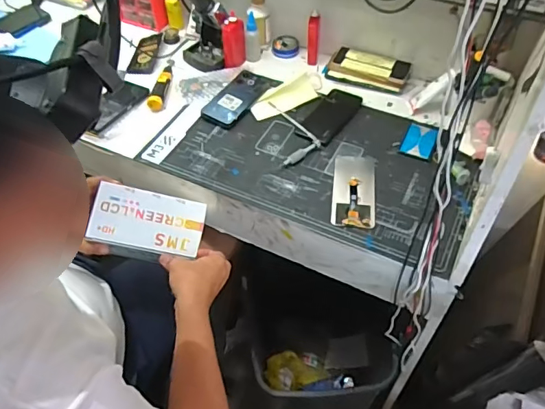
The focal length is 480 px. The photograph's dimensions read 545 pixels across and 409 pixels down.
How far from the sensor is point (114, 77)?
0.34m

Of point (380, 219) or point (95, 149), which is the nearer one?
point (380, 219)

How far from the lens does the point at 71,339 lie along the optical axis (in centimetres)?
46.0

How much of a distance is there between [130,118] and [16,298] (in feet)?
1.88

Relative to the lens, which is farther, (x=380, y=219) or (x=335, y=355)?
(x=335, y=355)

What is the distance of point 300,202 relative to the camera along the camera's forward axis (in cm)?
82.1

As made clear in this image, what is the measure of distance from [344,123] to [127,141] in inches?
16.65

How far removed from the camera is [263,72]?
3.417ft

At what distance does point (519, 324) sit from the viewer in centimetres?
83.7

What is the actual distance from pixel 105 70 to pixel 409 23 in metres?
0.80

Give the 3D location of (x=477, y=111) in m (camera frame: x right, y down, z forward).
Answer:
(0.386, -0.175, 0.898)

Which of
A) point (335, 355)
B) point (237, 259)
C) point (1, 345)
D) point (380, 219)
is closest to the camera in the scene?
point (1, 345)

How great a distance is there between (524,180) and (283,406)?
32.32 inches

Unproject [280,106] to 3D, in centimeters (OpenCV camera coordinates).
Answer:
(1.6, -20.1, 97.4)

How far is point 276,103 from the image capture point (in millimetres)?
975

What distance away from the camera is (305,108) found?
0.96 meters

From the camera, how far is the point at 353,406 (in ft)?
4.19

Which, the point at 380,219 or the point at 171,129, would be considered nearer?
the point at 380,219

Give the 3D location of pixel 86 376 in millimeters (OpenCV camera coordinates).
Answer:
(-168, 156, 432)

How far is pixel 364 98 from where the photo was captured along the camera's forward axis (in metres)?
0.98

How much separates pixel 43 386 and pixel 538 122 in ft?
1.84

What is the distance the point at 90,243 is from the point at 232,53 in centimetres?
52.7

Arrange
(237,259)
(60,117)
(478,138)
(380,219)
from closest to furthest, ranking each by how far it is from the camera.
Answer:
(60,117)
(380,219)
(478,138)
(237,259)
